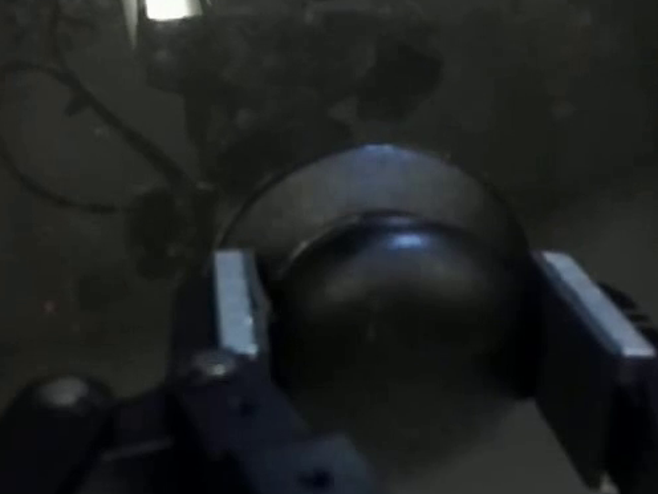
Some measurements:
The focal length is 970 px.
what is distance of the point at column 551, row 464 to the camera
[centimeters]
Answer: 18.9 cm
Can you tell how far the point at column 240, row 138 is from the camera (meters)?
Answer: 0.193 m
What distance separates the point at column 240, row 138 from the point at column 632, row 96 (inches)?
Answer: 3.1 in
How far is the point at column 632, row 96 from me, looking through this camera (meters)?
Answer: 0.204 m
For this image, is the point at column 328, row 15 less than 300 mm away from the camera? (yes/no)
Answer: yes
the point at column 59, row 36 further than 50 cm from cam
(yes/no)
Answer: no
